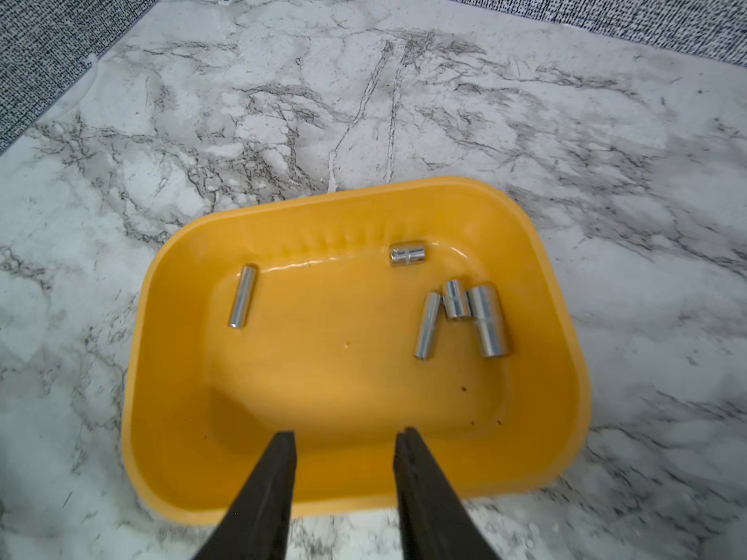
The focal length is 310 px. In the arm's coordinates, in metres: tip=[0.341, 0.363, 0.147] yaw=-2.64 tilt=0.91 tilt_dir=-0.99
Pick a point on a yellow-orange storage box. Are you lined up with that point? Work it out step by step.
Yellow-orange storage box: at (151, 339)
Where the gripper would land, going straight down: (366, 439)
Gap right in the picture ≈ -0.128 m
Gap up in the picture ≈ 0.051 m
Picture right, in the arm's axes = (cos(yaw), sin(yaw)) = (cos(-2.64), sin(-2.64)) = (-0.877, -0.481)
Picture up, in the arm's axes = (-sin(yaw), cos(yaw)) = (0.481, -0.877)
Move = gap right × picture right + gap up × picture up = -0.128 × (-0.877, -0.481) + 0.051 × (0.481, -0.877) = (0.137, 0.017) m
New position = tip + move = (0.341, 0.363) + (0.137, 0.017) = (0.478, 0.380) m
Distance to move = √(0.137² + 0.017²) = 0.138 m
Lined up (within 0.02 m)? 0.138 ≥ 0.02, so no
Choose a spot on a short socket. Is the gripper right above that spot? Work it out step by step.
Short socket: at (408, 255)
Where the gripper would land, going straight down: (366, 439)
Gap right in the picture ≈ 0.035 m
Gap up in the picture ≈ 0.119 m
Picture right, in the arm's axes = (cos(yaw), sin(yaw)) = (cos(-2.64), sin(-2.64)) = (-0.877, -0.481)
Picture up, in the arm's axes = (-sin(yaw), cos(yaw)) = (0.481, -0.877)
Move = gap right × picture right + gap up × picture up = 0.035 × (-0.877, -0.481) + 0.119 × (0.481, -0.877) = (0.027, -0.121) m
New position = tip + move = (0.341, 0.363) + (0.027, -0.121) = (0.368, 0.242) m
Distance to move = √(0.027² + (-0.121)²) = 0.124 m
Lined up (within 0.02 m)? 0.124 ≥ 0.02, so no
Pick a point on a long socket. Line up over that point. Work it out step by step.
Long socket: at (242, 302)
Where the gripper would land, going straight down: (366, 439)
Gap right in the picture ≈ -0.094 m
Gap up in the picture ≈ 0.088 m
Picture right, in the arm's axes = (cos(yaw), sin(yaw)) = (cos(-2.64), sin(-2.64)) = (-0.877, -0.481)
Picture up, in the arm's axes = (-sin(yaw), cos(yaw)) = (0.481, -0.877)
Move = gap right × picture right + gap up × picture up = -0.094 × (-0.877, -0.481) + 0.088 × (0.481, -0.877) = (0.125, -0.032) m
New position = tip + move = (0.341, 0.363) + (0.125, -0.032) = (0.466, 0.331) m
Distance to move = √(0.125² + (-0.032)²) = 0.129 m
Lined up to begin with (within 0.02 m)? 0.129 ≥ 0.02, so no
